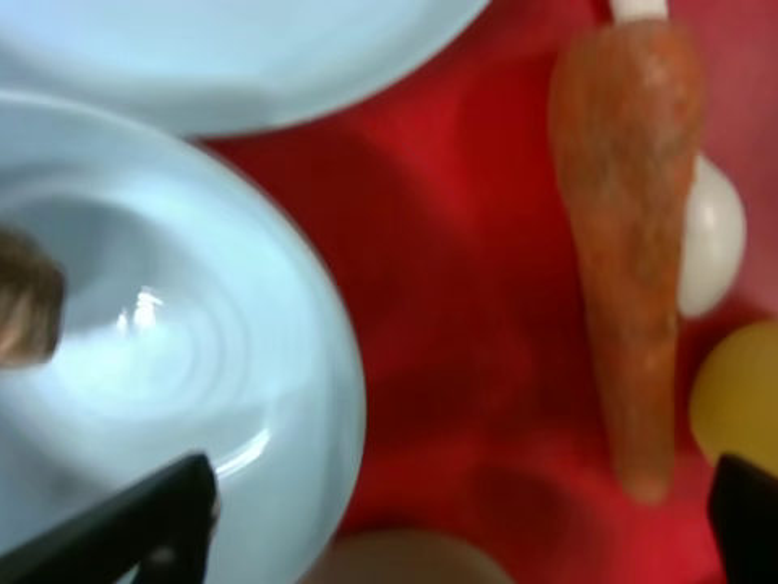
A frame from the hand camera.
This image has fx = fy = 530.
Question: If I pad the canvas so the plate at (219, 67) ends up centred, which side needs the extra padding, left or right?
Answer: Left.

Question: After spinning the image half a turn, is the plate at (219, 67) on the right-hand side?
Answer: Yes.

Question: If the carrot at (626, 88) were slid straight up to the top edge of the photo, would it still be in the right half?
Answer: Yes.

